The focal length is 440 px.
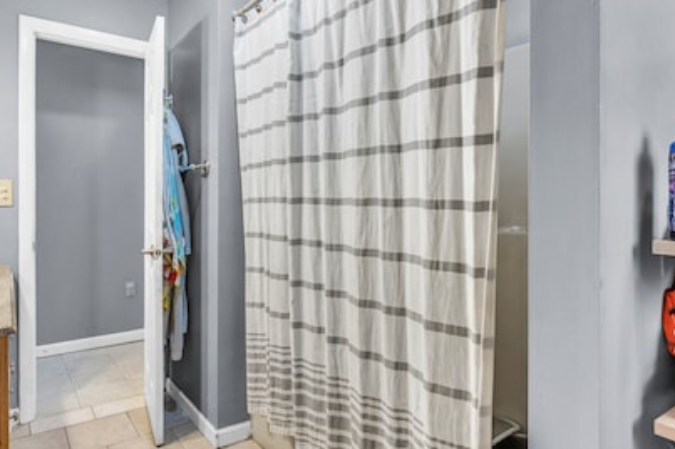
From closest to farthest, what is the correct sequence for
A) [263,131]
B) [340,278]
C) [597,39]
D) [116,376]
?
[597,39]
[340,278]
[263,131]
[116,376]

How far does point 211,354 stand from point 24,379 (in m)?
1.10

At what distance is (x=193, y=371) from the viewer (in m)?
2.49

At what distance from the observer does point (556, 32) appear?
2.91 ft

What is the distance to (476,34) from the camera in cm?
108

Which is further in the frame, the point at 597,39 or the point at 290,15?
the point at 290,15

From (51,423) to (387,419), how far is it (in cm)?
202

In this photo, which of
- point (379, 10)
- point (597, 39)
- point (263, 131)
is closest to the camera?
point (597, 39)

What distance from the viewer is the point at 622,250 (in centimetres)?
91

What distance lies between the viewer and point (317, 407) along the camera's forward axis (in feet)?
5.62

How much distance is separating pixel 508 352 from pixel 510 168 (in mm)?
781

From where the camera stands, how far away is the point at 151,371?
221 cm

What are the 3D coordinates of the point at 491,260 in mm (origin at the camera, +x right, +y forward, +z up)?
(368, 1123, -83)

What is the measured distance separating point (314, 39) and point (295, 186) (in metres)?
0.57

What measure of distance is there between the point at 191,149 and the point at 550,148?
79.6 inches

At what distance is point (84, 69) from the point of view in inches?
129

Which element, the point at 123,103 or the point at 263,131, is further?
the point at 123,103

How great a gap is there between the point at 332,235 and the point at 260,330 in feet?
2.24

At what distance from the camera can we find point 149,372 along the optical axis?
7.45ft

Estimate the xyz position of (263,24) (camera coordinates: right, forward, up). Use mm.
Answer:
(-334, 1859, 886)

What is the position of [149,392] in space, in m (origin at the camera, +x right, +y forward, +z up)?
(-1.00, 2.29, -0.88)

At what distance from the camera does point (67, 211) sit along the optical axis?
333 centimetres
